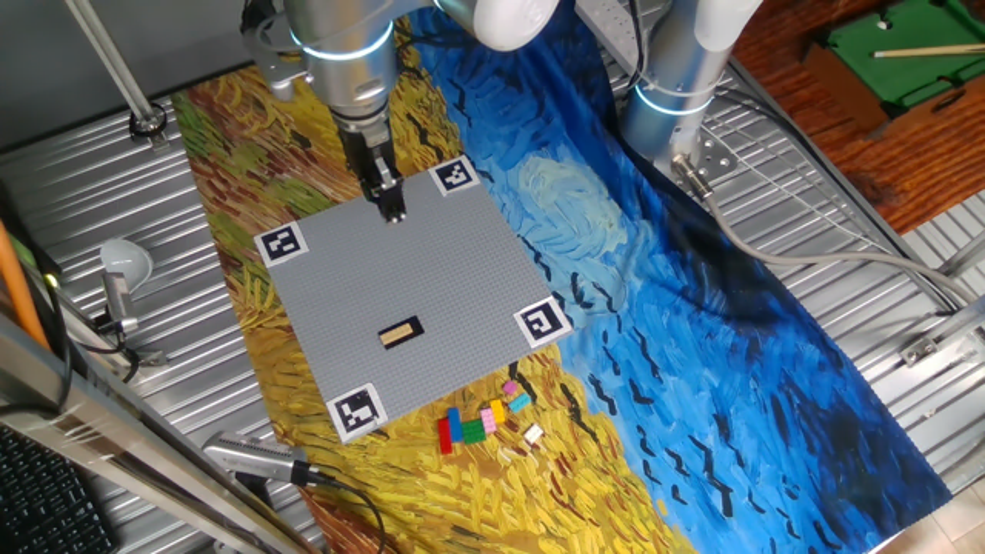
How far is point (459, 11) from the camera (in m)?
0.643
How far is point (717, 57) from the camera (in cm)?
99.3
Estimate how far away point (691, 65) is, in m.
0.996
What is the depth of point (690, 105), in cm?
107.0
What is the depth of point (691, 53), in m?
0.977
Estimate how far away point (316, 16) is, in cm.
63.9
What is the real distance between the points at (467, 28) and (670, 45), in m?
0.439
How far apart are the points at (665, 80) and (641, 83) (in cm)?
5.8
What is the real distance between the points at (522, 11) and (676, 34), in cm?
41.9
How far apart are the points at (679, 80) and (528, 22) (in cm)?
44.9
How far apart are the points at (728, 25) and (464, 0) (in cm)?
45.9
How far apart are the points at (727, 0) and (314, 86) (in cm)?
51.8
